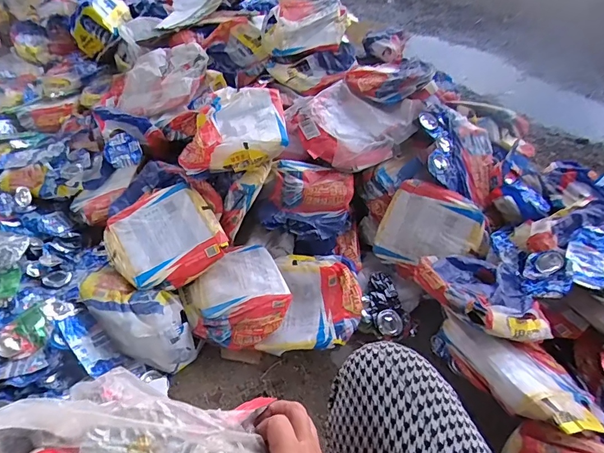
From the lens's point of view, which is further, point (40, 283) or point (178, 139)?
point (178, 139)

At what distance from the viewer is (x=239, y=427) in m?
0.398

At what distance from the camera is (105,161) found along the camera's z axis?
1266 millimetres

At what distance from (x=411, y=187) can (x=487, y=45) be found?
1.516 meters

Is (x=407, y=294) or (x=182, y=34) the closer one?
(x=407, y=294)

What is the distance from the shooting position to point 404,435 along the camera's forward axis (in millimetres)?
432

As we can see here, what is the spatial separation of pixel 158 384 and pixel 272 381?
9.97 inches

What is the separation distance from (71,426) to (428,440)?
33.4 centimetres

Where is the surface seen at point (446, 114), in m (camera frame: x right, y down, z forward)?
(0.389, -0.304, 1.135)

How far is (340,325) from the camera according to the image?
3.017 ft

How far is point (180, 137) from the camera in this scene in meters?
1.213

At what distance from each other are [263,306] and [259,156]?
36.9 centimetres

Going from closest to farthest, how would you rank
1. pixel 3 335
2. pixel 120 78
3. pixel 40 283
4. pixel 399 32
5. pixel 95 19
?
pixel 3 335 → pixel 40 283 → pixel 120 78 → pixel 95 19 → pixel 399 32

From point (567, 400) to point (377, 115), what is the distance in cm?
77.7

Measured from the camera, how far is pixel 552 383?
74.1cm

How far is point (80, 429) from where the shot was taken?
338mm

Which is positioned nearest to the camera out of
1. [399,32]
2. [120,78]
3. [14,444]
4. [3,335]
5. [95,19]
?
[14,444]

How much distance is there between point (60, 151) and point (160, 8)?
2.621 ft

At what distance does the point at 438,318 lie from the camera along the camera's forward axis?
1.002 m

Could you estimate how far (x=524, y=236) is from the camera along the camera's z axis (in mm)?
1027

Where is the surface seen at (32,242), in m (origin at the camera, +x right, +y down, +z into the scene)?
(-0.713, 0.042, 1.082)

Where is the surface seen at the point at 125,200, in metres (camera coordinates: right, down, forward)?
(-0.473, -0.070, 1.099)

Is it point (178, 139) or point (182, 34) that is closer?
point (178, 139)
